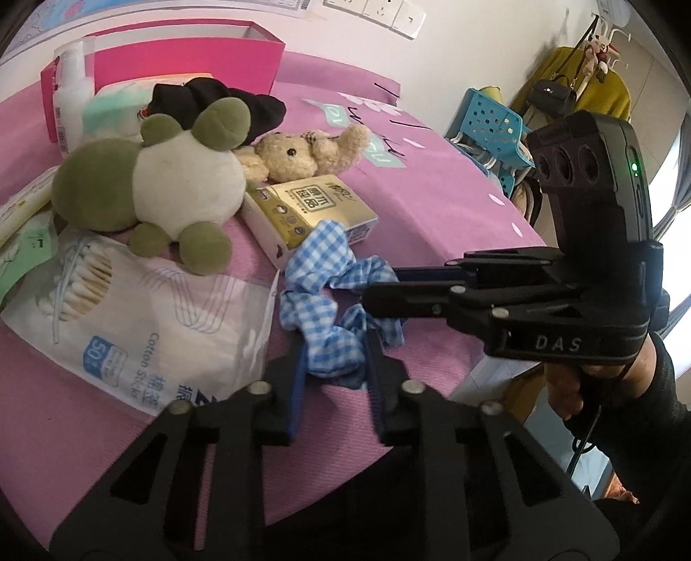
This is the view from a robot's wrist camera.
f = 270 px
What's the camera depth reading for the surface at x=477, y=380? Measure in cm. 117.7cm
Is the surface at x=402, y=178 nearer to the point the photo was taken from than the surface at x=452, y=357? No
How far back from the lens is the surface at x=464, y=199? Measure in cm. 30.6cm
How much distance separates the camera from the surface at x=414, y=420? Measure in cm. 6.7cm
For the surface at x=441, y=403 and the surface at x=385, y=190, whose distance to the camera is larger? The surface at x=385, y=190
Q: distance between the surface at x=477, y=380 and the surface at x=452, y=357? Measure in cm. 133.9cm
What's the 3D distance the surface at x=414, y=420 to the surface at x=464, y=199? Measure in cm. 31.1cm
